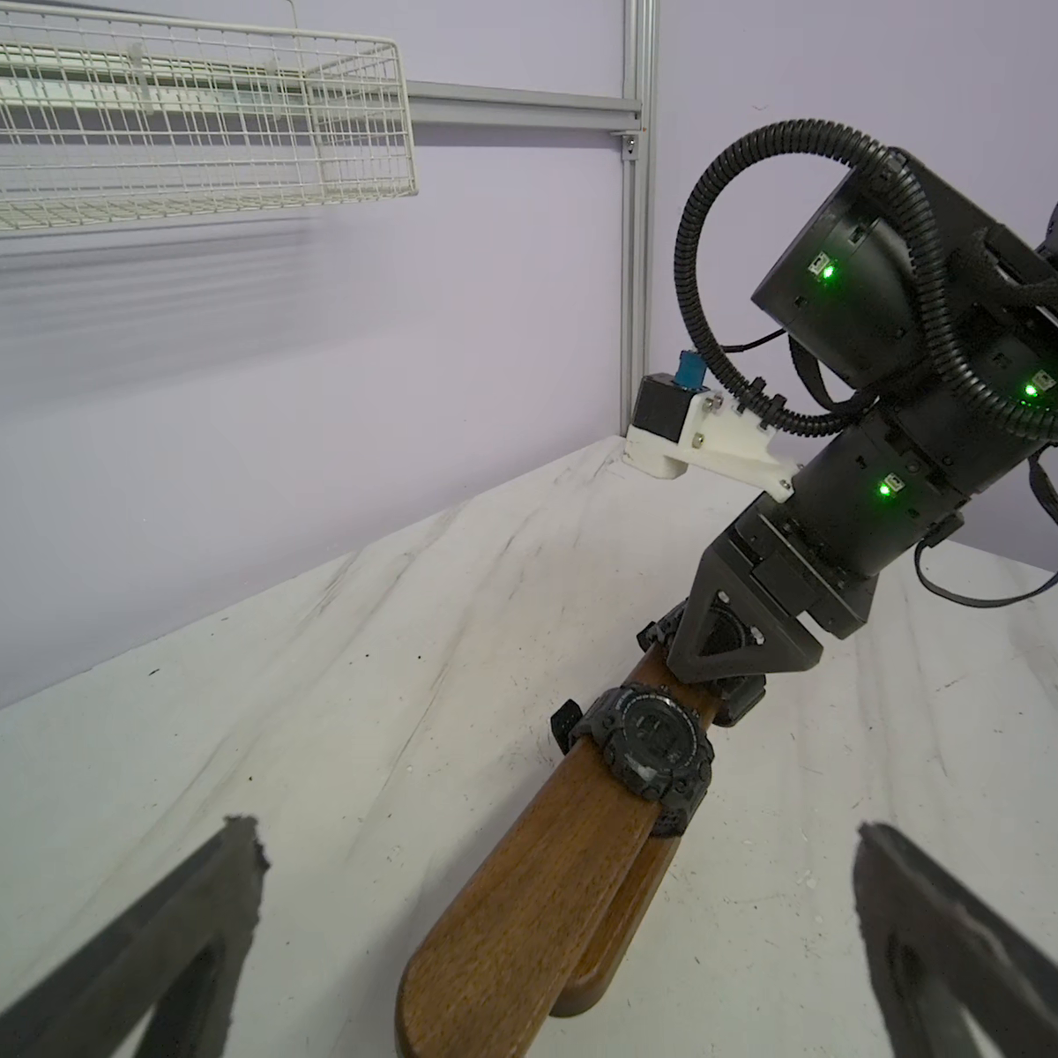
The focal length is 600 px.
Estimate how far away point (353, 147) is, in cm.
51.7
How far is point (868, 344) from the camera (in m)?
0.228
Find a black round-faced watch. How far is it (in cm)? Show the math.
Pixel: (651, 740)
Opposite edges: (621, 781), (696, 718)
Span in pixels = √((696 - 621)² + (781 - 718)²) = 98 px
Physical span ≈ 4.9 cm
Distance = focal length × physical span / span in pixels = 600 × 4.9 / 98 = 30.0 cm
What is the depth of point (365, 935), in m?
0.307
